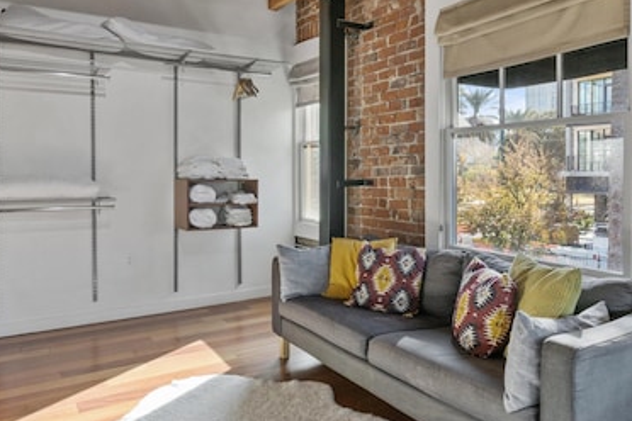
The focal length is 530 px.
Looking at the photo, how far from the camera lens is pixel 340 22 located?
3986 millimetres

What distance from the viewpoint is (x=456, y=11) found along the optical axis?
3.28 meters

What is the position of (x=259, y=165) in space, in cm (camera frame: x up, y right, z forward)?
(46, -57, 531)

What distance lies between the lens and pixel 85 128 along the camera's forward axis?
14.5ft

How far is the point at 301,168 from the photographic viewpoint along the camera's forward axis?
5.52m

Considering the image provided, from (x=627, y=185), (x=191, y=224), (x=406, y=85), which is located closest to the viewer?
(x=627, y=185)

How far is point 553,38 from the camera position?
2.70 m

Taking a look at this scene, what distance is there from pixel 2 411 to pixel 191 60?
10.2 feet

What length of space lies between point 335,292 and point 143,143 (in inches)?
94.0

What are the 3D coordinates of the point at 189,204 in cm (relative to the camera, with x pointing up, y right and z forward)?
(6, -111, 469)

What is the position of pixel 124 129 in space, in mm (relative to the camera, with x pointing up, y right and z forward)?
(705, -1649, 4596)

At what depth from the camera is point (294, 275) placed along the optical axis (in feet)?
11.3

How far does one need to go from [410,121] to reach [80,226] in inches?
112

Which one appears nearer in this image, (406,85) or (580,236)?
(580,236)

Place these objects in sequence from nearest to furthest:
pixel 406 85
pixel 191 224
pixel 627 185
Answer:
pixel 627 185 → pixel 406 85 → pixel 191 224

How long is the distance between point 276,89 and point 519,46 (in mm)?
2916

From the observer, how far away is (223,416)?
8.96 ft

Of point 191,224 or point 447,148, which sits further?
point 191,224

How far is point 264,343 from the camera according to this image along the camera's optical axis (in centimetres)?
392

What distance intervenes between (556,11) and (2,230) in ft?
13.6

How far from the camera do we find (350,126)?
426 centimetres

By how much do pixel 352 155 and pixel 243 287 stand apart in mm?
1859

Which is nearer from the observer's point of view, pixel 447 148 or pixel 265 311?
pixel 447 148
